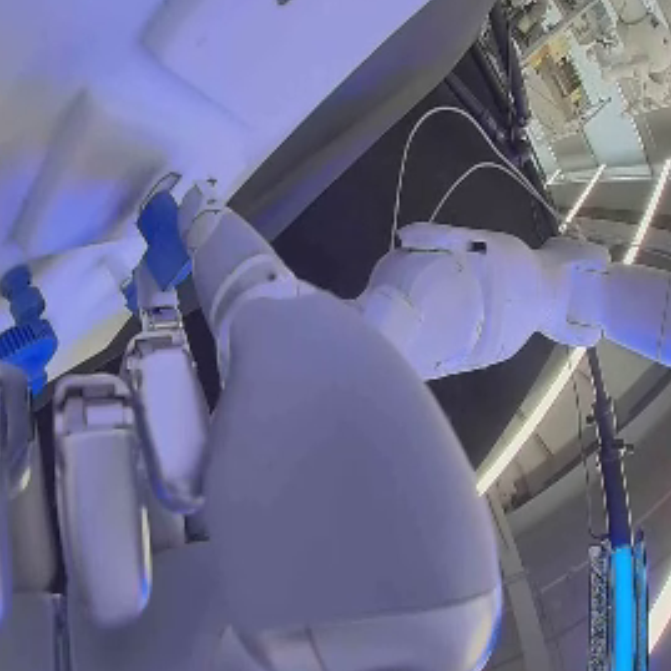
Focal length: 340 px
Prompt: camera to pixel (405, 26) distance pls
Response: about 19.6 cm

Prompt: Is pixel (512, 512) less than 200 cm out from the lens? Answer yes or no.
Response: no

Prompt: What's the distance to pixel (153, 178) from the camera position?
Response: about 11.2 cm

Prompt: Camera distance of pixel (303, 41)?
Response: about 11.7 cm

Prompt: Estimate the true distance between pixel (405, 26) and pixel (303, 41).
Response: about 12.5 cm

Prompt: Along the camera's viewing axis, how much farther is pixel (485, 63) than pixel (445, 6)?
Response: about 38.8 cm

